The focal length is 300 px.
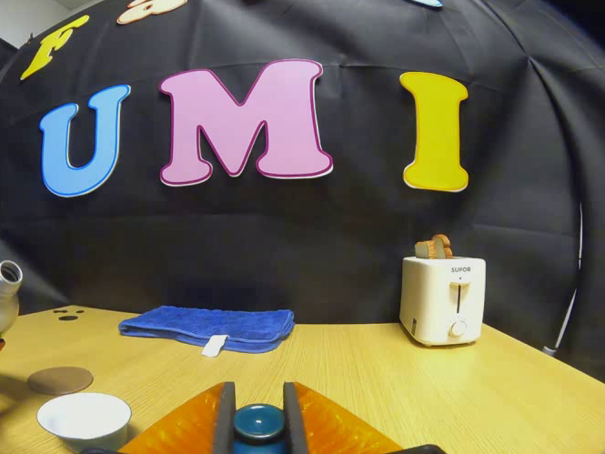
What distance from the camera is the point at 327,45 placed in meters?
0.56

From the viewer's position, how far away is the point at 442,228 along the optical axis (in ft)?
1.90

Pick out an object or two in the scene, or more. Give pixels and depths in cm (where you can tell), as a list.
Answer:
- open white teacup (85, 419)
- blue lid (257, 445): 8.3 cm

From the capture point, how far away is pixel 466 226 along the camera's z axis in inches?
22.36

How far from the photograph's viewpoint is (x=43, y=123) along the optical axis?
22.01 inches

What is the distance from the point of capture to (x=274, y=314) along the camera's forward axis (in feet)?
2.02

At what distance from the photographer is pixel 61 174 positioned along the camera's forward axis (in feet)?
1.91

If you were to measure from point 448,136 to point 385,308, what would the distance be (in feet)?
1.48

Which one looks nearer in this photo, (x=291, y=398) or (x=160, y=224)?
(x=291, y=398)

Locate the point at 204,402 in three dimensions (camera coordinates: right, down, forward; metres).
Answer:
(-0.042, 0.090, 0.104)

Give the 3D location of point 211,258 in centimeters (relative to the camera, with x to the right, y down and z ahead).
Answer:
(-20.3, 7.9, 62.6)

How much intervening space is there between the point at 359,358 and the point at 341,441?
1.226ft

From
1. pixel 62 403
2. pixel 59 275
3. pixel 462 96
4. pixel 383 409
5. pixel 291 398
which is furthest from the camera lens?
pixel 59 275

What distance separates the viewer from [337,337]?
53.4 centimetres

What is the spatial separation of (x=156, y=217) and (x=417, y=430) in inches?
26.18

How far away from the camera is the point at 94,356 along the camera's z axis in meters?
0.35

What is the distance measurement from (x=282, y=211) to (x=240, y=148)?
0.17m

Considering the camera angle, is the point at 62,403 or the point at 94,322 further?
the point at 94,322
